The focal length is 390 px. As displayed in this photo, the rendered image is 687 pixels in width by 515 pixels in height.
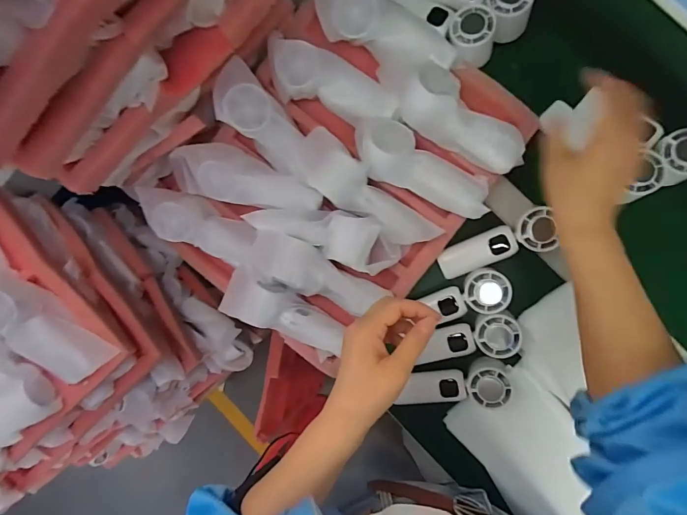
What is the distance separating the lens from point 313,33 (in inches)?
20.30

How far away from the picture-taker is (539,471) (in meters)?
0.52

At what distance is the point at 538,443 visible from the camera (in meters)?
0.52

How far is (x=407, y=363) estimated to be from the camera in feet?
1.11

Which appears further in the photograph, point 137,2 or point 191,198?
point 191,198

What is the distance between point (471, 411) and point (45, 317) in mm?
575

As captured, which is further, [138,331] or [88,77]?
[138,331]

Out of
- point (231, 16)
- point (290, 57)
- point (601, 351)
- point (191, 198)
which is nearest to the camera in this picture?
point (601, 351)

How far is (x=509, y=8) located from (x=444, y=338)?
410 millimetres

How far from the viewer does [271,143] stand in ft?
1.62

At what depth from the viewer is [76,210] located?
67.9cm

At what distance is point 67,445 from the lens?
24.61 inches

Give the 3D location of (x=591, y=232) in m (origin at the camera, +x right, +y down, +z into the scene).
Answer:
(0.218, -0.022, 0.345)

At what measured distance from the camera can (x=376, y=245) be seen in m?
0.50

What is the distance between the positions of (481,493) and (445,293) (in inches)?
9.11

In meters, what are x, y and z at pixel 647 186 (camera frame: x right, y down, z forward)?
(0.359, -0.084, 0.463)

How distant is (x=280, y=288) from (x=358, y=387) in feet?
0.69

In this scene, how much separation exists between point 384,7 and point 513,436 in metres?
0.57

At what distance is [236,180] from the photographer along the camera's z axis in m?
0.50

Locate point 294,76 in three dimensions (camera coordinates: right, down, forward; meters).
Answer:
(-0.060, -0.223, 0.483)

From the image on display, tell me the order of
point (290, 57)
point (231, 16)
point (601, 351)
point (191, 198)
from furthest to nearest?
point (191, 198) > point (290, 57) > point (231, 16) > point (601, 351)

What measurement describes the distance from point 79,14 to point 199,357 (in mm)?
530

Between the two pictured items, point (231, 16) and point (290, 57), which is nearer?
point (231, 16)
